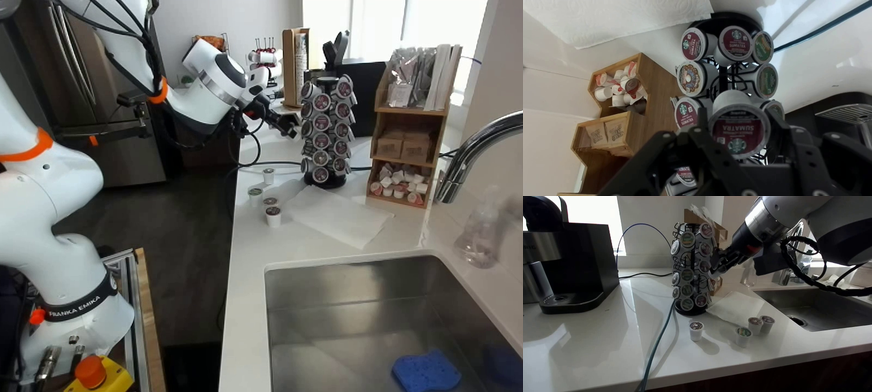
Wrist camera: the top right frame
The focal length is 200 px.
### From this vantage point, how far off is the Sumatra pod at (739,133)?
15.7 centimetres

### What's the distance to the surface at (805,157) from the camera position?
9.2 centimetres

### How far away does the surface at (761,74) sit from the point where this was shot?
27.7 centimetres

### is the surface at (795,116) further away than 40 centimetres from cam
yes

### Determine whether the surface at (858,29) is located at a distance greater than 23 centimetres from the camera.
yes

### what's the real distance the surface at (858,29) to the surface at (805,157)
36.1 centimetres

